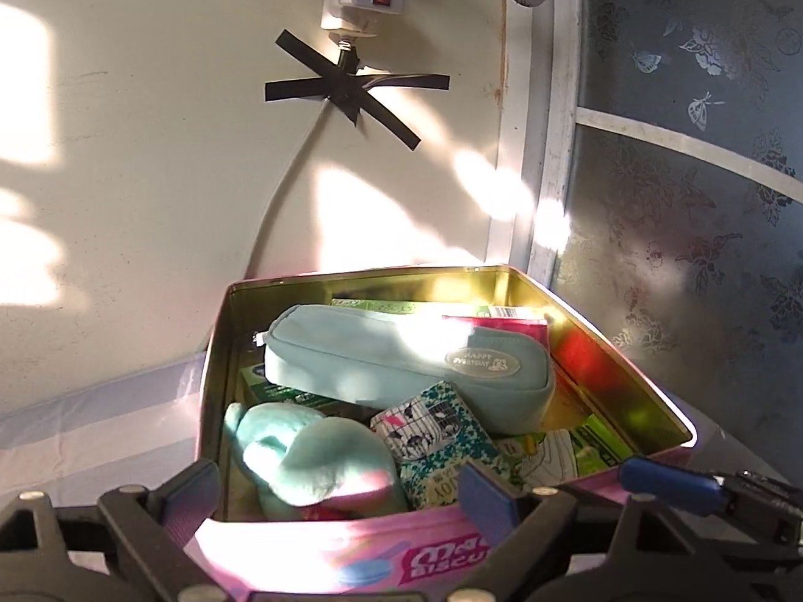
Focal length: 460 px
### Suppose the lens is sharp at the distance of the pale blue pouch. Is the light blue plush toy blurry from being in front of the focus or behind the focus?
in front of the focus

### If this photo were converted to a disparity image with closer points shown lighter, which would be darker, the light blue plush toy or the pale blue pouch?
the pale blue pouch

